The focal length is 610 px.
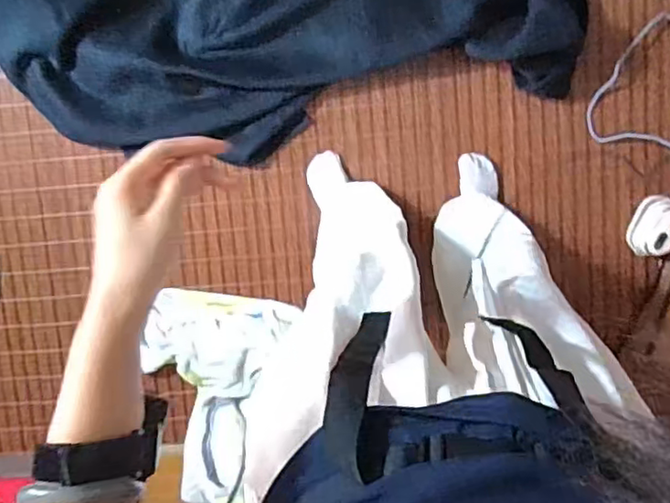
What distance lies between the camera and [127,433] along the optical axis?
0.400 metres

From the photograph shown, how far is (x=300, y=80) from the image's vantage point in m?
1.200

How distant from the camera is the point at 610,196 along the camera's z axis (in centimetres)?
124.4

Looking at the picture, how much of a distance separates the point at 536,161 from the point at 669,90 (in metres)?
0.293

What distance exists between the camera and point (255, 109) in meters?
1.217

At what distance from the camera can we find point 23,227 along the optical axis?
130.4cm

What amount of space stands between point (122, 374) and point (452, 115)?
97.3 cm

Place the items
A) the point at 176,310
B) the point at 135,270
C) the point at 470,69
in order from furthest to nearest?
the point at 176,310, the point at 470,69, the point at 135,270

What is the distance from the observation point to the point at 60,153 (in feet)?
4.145

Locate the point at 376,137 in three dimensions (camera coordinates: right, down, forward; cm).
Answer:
(8.6, -23.8, 124.1)

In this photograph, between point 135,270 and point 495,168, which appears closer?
point 135,270

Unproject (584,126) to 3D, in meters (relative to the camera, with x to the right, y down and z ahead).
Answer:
(0.506, -0.255, 1.209)

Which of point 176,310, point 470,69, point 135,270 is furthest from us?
point 176,310

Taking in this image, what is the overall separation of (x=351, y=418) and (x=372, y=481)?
0.051 meters

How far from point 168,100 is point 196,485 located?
2.763 ft

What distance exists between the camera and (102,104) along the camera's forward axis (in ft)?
3.886

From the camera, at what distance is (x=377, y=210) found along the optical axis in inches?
48.49

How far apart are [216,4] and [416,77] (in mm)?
424

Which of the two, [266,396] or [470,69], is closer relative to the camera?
[470,69]

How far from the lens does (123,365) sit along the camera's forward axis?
406 millimetres

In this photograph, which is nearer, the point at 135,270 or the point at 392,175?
the point at 135,270

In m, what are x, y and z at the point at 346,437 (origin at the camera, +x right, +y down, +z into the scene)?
(0.008, 0.119, 0.417)

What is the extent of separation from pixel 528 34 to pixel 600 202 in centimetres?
39.2
